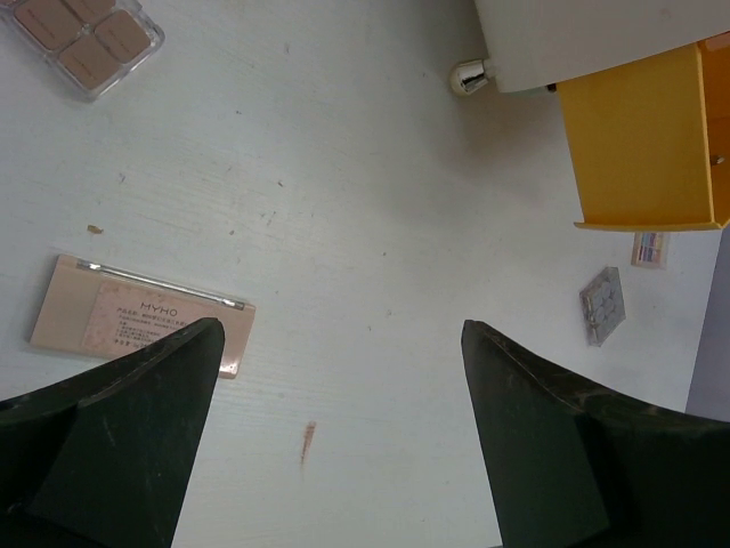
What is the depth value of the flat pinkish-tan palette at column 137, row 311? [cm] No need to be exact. 23
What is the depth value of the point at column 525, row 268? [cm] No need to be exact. 43
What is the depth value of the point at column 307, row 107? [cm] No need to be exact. 28
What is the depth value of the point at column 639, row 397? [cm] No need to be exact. 60
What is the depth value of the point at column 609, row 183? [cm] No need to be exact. 27
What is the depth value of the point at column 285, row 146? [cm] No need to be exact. 28
